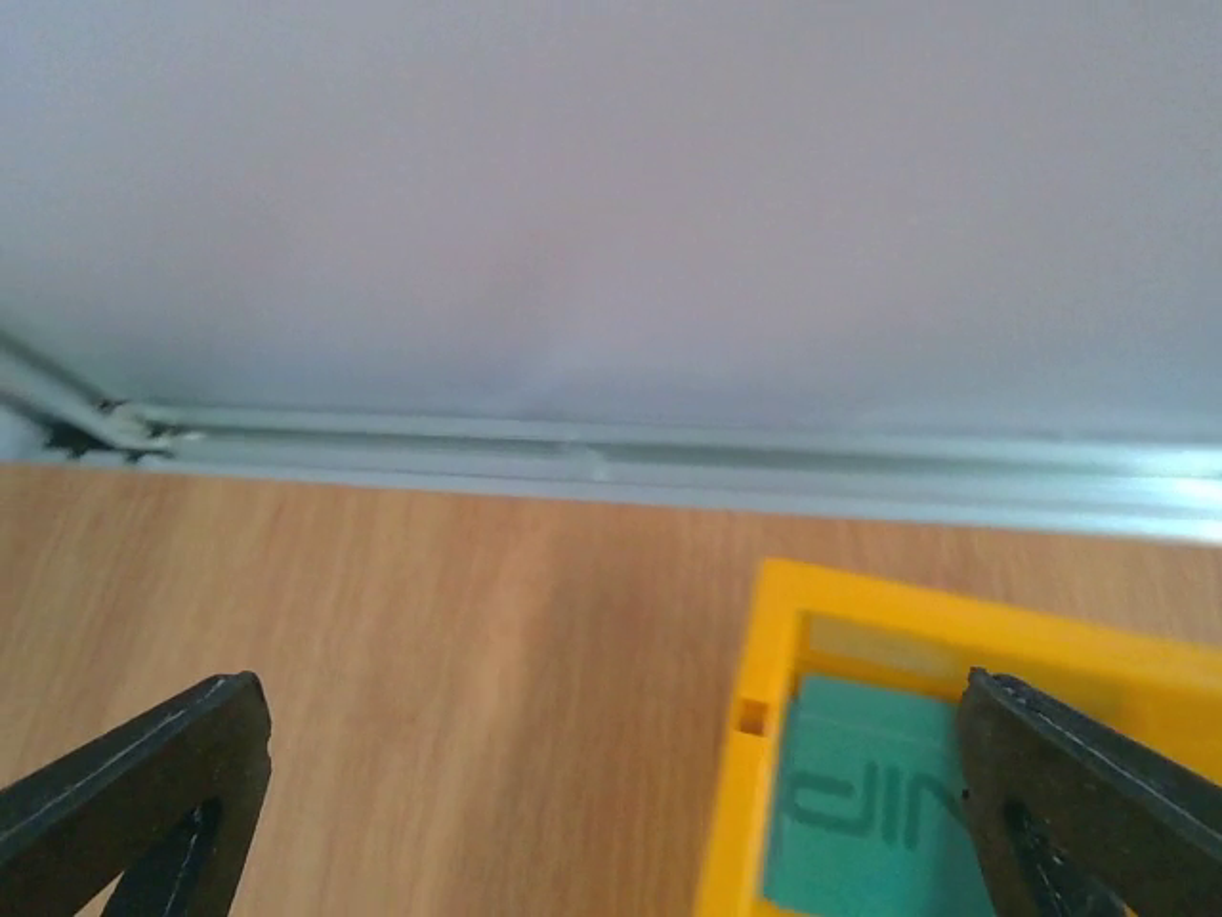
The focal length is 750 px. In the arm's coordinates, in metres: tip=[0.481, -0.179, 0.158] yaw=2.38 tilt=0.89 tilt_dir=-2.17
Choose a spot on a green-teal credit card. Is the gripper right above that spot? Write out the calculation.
Green-teal credit card: pixel (867, 841)
Going straight down, the gripper lands at: (701, 762)
Gap right in the picture ≈ 0.044 m
Gap up in the picture ≈ -0.020 m
Picture right, in the arm's axes = (cos(yaw), sin(yaw)) = (cos(2.38), sin(2.38)) = (-0.724, 0.690)
Picture up, in the arm's axes = (-sin(yaw), cos(yaw)) = (-0.690, -0.724)
Move = gap right * picture right + gap up * picture up = 0.044 * (-0.724, 0.690) + (-0.020) * (-0.690, -0.724) = (-0.018, 0.045) m
New position = tip + move = (0.481, -0.179) + (-0.018, 0.045) = (0.463, -0.134) m
Distance to move = sqrt((-0.018)^2 + 0.045^2) = 0.048 m
Lined up (within 0.02 m)? 0.048 >= 0.02, so no
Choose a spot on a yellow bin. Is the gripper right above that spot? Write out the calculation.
Yellow bin: pixel (829, 621)
Going straight down, the gripper lands at: (701, 762)
Gap right in the picture ≈ 0.035 m
Gap up in the picture ≈ 0.026 m
Picture right, in the arm's axes = (cos(yaw), sin(yaw)) = (cos(2.38), sin(2.38)) = (-0.724, 0.690)
Picture up, in the arm's axes = (-sin(yaw), cos(yaw)) = (-0.690, -0.724)
Move = gap right * picture right + gap up * picture up = 0.035 * (-0.724, 0.690) + 0.026 * (-0.690, -0.724) = (-0.043, 0.005) m
New position = tip + move = (0.481, -0.179) + (-0.043, 0.005) = (0.438, -0.174) m
Distance to move = sqrt((-0.043)^2 + 0.005^2) = 0.043 m
Lined up (within 0.02 m)? 0.043 >= 0.02, so no
